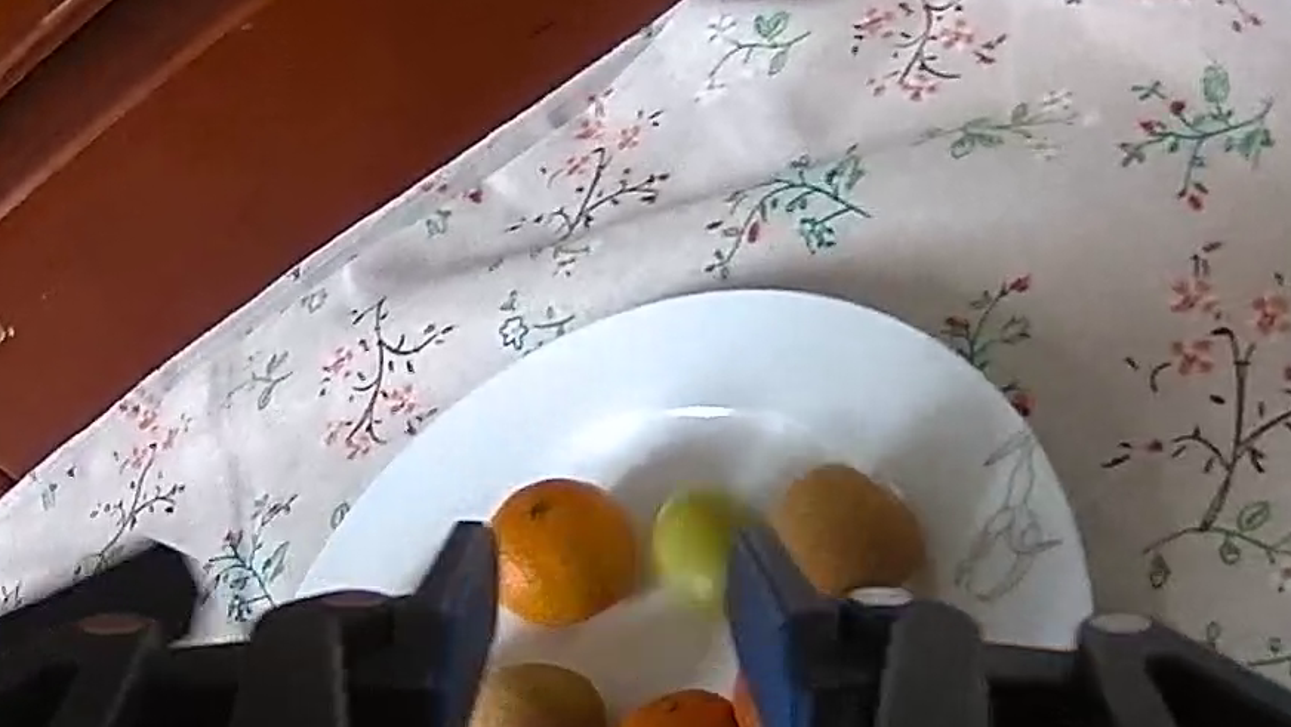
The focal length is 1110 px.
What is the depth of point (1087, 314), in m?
0.23
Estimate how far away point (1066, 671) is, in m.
0.09
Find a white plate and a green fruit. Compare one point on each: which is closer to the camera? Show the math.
White plate: at (729, 388), depth ≈ 26.3 cm
Green fruit: at (695, 527), depth ≈ 22.4 cm
Compare the depths: 22.4 < 26.3
Closer: green fruit
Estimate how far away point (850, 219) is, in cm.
28.2
